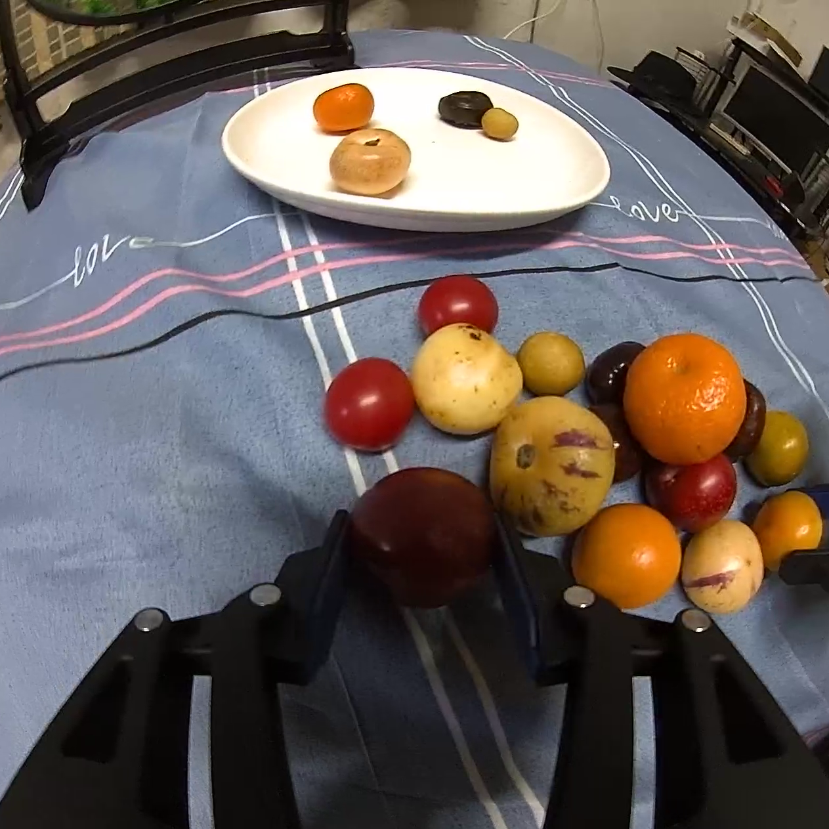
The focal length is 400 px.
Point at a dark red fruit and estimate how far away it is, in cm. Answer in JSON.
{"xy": [423, 534], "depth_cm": 9.6}
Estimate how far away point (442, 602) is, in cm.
10.1
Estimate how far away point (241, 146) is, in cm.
18.7
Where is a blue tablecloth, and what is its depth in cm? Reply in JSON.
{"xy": [126, 461], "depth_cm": 12.4}
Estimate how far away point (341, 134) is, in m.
0.232
